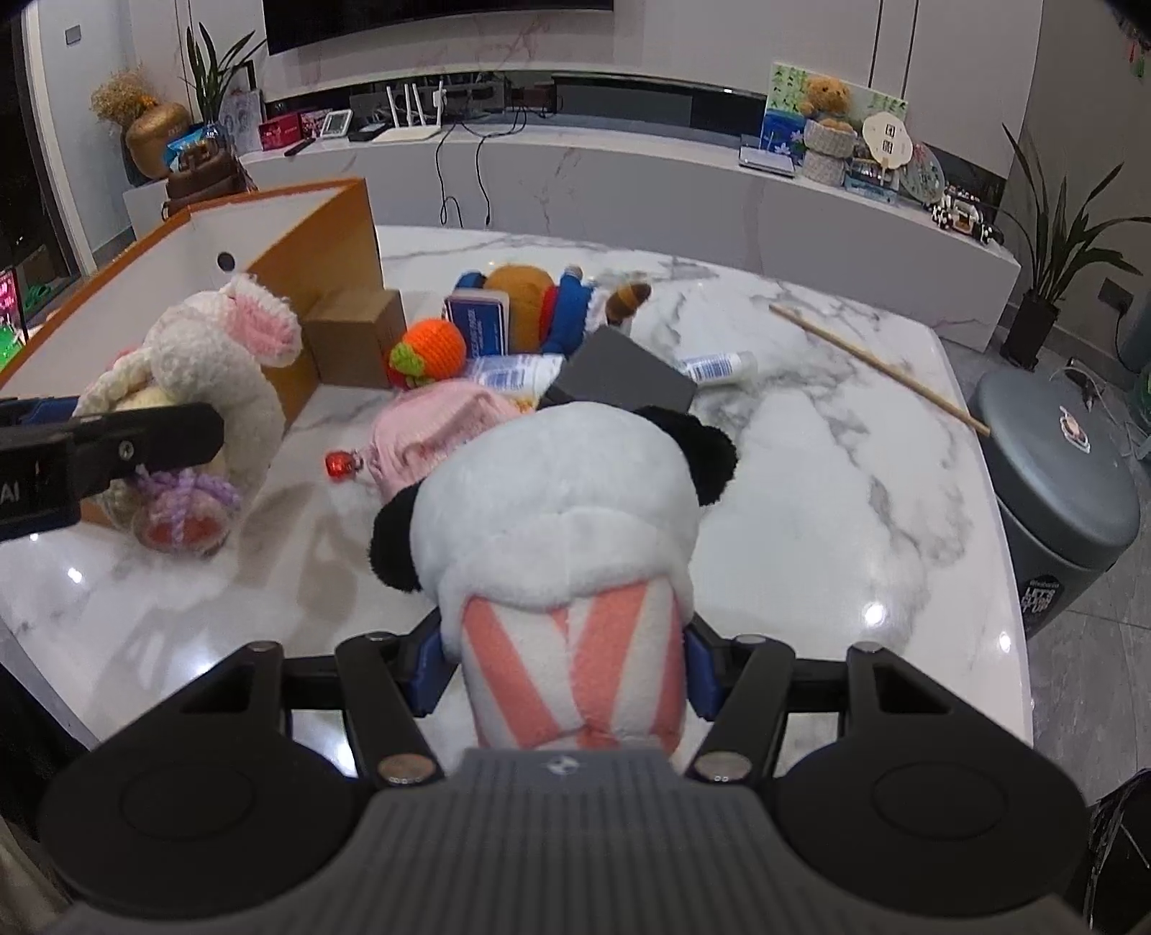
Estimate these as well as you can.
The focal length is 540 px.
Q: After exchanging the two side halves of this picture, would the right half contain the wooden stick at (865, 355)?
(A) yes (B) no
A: (B)
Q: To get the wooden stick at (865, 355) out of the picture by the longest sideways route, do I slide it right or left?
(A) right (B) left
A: (B)
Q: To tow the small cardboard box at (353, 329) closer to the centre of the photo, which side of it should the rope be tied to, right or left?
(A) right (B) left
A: (A)
